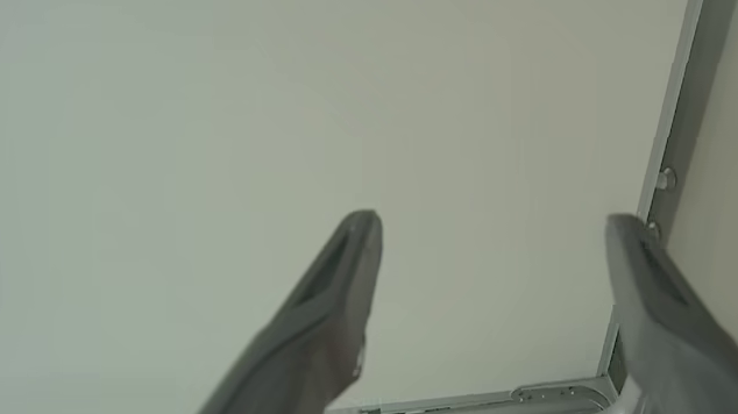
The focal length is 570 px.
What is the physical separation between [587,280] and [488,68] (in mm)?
374

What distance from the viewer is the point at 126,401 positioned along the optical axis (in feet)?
2.914

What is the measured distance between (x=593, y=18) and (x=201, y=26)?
0.427m

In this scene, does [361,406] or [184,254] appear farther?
[361,406]

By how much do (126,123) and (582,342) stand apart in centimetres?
71.6

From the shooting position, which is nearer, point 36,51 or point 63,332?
point 36,51

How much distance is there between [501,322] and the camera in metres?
0.861

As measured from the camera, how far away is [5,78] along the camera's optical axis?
0.643 metres

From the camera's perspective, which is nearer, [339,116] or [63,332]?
[339,116]

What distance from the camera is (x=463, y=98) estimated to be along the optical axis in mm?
676

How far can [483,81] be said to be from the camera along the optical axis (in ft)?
2.182

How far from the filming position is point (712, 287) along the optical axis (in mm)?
713

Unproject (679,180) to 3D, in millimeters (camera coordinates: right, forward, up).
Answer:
(460, 785, 38)

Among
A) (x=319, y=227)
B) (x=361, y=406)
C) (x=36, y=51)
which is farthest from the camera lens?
(x=361, y=406)

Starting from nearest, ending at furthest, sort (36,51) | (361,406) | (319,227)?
(36,51), (319,227), (361,406)

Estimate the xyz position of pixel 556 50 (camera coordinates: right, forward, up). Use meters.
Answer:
(0.221, 0.640, 0.185)

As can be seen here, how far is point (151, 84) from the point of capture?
2.131ft

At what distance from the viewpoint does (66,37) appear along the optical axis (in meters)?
0.618

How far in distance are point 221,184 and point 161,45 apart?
0.172 m

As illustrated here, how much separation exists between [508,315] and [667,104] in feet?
1.268

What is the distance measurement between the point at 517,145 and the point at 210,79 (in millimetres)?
366

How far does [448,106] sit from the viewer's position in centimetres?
68.1

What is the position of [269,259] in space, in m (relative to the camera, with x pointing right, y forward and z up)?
(-0.124, 0.781, -0.068)
